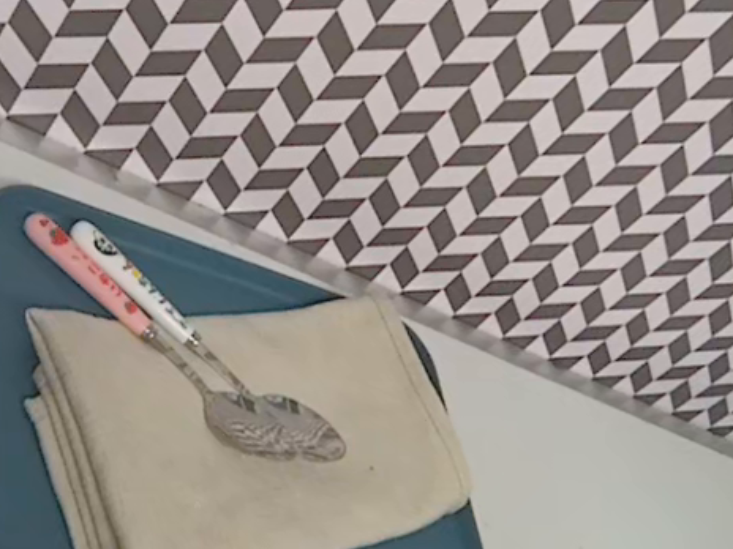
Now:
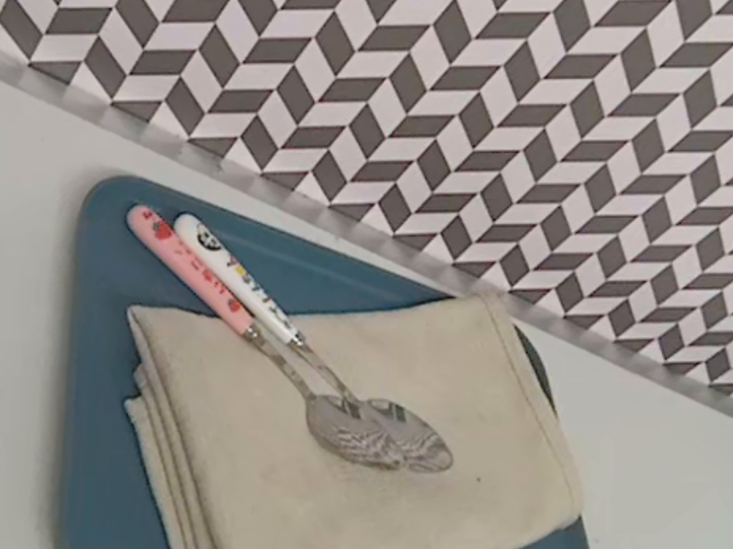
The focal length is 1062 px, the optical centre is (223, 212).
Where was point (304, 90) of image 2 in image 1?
[195, 101]
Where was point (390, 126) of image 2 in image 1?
[281, 135]
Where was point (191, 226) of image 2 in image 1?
[88, 232]
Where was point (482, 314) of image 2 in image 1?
[374, 313]
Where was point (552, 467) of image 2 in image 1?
[441, 455]
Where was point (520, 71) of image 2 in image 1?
[401, 80]
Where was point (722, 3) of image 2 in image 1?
[579, 11]
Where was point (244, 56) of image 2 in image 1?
[137, 68]
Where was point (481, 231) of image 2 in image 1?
[370, 235]
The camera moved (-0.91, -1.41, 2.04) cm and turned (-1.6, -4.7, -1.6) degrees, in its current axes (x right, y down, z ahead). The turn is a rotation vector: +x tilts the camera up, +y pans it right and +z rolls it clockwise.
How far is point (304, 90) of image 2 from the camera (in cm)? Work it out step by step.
Same point in image 1: (195, 101)
Lens distortion: small, but non-square pixels can throw off triangulation
Depth: about 60.0 cm
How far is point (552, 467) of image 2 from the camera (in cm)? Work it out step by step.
Same point in image 1: (441, 455)
Lens distortion: small, but non-square pixels can throw off triangulation
Depth: about 59.0 cm
